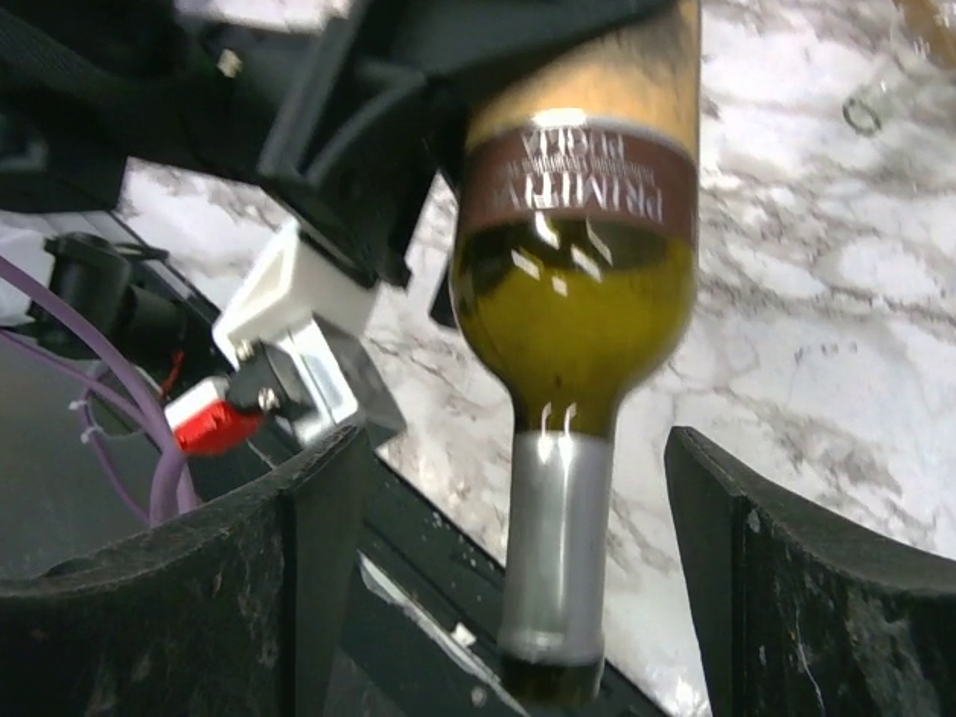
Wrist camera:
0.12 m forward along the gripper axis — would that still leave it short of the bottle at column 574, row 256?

no

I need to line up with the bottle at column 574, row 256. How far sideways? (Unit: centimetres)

right: 1.3 cm

